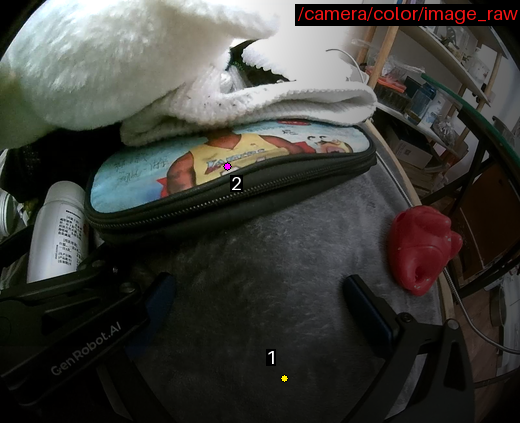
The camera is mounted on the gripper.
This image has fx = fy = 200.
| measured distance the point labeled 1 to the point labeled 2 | 11cm. |
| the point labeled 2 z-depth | 9cm. |
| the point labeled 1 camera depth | 8cm. |
